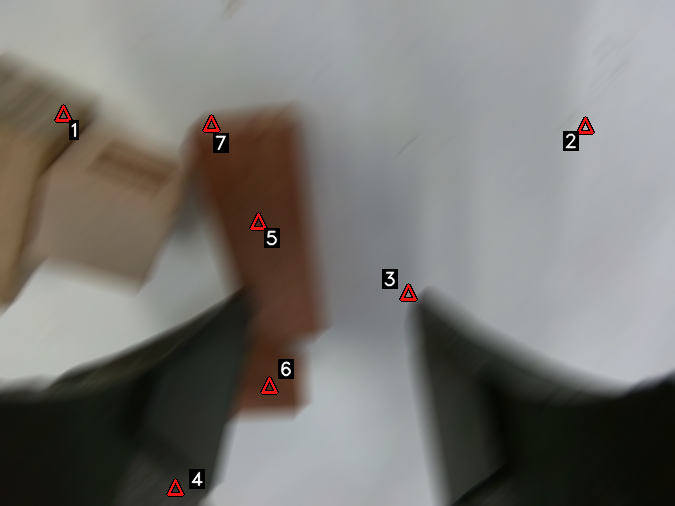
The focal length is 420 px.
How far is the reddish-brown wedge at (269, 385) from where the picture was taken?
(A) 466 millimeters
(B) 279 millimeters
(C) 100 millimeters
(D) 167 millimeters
(D) 167 millimeters

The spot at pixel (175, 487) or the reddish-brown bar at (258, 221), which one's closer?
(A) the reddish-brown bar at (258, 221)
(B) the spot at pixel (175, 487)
(B) the spot at pixel (175, 487)

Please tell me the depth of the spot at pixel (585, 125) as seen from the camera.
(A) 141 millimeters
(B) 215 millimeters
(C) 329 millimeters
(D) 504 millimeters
(A) 141 millimeters

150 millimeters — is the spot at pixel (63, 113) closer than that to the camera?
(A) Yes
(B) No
(A) Yes

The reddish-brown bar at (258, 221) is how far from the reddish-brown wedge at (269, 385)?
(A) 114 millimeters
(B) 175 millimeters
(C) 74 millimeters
(C) 74 millimeters

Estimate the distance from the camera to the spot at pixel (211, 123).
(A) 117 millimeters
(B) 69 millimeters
(A) 117 millimeters

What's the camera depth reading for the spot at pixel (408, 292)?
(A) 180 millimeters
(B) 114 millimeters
(A) 180 millimeters

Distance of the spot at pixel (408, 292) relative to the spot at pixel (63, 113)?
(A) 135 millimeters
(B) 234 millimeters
(A) 135 millimeters

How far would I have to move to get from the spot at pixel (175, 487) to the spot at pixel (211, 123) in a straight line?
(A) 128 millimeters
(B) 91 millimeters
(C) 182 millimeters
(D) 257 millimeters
(B) 91 millimeters

